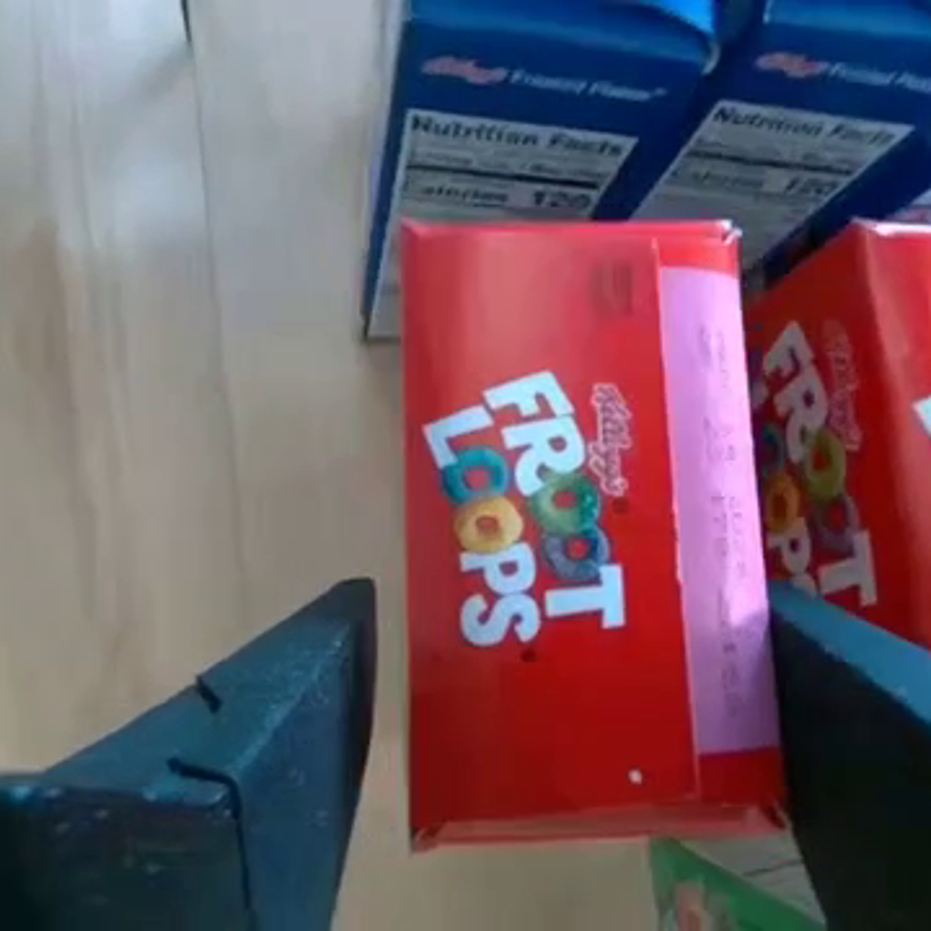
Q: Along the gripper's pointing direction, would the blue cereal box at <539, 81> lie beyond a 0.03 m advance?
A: Yep.
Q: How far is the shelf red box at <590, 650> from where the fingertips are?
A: approx 2.2 cm
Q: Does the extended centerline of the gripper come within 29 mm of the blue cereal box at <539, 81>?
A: Nope.
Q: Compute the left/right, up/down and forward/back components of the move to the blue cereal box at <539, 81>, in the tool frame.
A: 0.3 cm left; 6.6 cm up; 4.2 cm forward.
